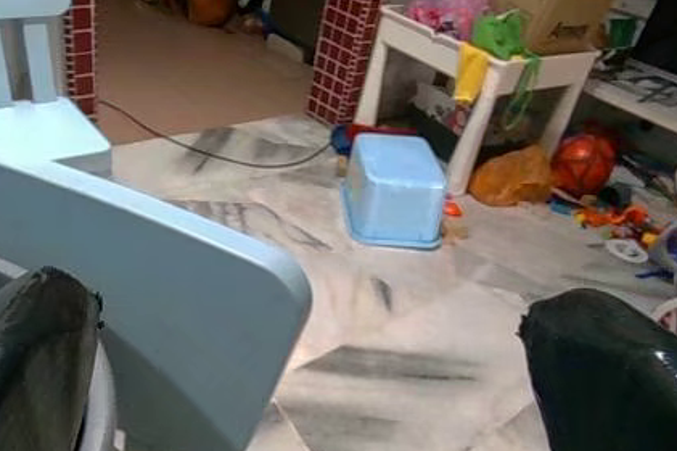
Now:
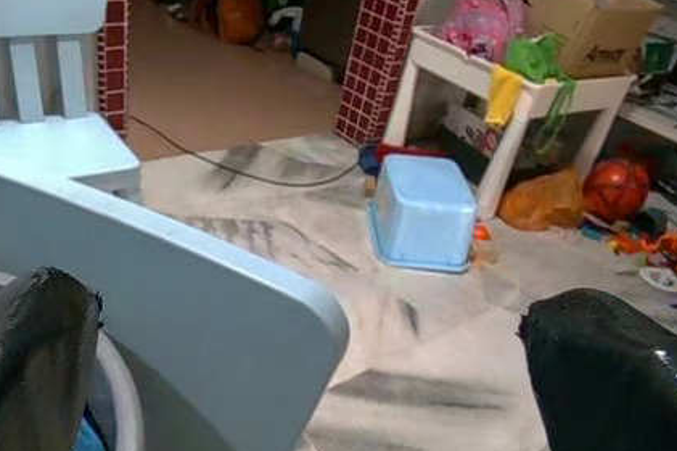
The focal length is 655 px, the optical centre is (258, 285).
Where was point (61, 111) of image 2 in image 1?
[30, 96]
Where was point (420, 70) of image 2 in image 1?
[389, 49]
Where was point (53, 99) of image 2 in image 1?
[21, 83]
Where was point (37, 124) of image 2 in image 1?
[6, 109]
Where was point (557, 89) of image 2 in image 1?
[523, 65]
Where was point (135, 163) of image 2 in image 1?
[106, 147]
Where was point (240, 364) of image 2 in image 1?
[208, 331]
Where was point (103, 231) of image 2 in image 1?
[71, 205]
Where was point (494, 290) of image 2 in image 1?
[465, 265]
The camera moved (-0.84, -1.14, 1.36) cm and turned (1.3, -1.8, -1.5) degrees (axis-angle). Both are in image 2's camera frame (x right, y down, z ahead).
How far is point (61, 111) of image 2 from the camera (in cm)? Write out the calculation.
Match in image 1: (30, 96)
Lens distortion: small
Without the rotation = (30, 96) rotated by (-1.3, 1.8, 1.5) degrees = (59, 108)
Parallax in y = 108 - 111 = -3 px, too small to triangulate
Depth by eye: about 141.8 cm
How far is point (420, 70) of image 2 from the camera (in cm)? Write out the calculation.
Match in image 1: (389, 49)
Lens distortion: small
Without the rotation = (389, 49) rotated by (-1.3, 1.8, 1.5) degrees = (415, 68)
Parallax in x = 415 - 420 = -5 px, too small to triangulate
Depth by eye: about 197.7 cm
